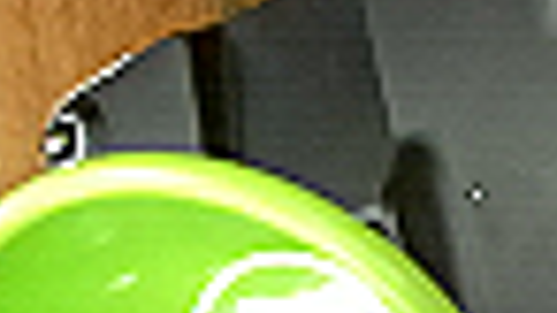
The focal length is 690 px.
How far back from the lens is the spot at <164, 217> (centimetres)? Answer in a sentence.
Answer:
Seen from the camera, the spot at <164, 217> lies at a depth of 16.1 cm.
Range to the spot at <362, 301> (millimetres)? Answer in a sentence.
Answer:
Looking through the camera, the spot at <362, 301> is about 151 mm away.
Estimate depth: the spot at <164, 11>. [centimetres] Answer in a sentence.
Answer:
The estimated depth of the spot at <164, 11> from the camera is 106.8 cm.
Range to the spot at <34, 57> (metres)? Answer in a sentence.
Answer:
The spot at <34, 57> sits 1.260 m from the camera.
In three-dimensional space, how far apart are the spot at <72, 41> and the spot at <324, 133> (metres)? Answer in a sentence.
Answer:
The real-world distance between the spot at <72, 41> and the spot at <324, 133> is approximately 0.727 m.
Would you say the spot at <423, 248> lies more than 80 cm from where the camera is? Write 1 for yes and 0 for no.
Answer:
0
